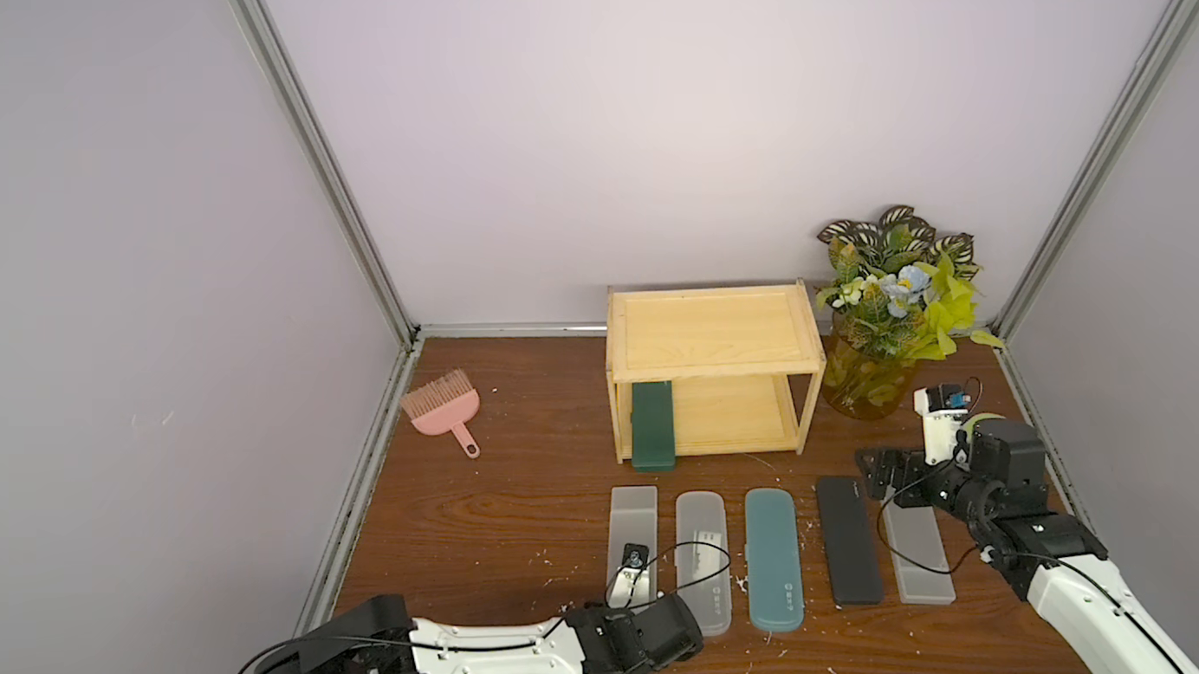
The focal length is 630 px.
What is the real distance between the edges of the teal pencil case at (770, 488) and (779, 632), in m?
0.217
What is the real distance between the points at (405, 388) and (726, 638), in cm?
74.2
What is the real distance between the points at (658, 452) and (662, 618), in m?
0.367
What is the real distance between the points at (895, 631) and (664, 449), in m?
0.422
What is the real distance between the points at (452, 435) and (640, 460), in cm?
33.8
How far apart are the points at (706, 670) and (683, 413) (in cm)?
41.4
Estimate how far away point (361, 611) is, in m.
0.471
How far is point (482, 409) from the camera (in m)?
1.122
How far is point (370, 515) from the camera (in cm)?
99.0
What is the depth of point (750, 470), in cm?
103.1
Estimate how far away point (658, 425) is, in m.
1.037
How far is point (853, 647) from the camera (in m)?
0.848
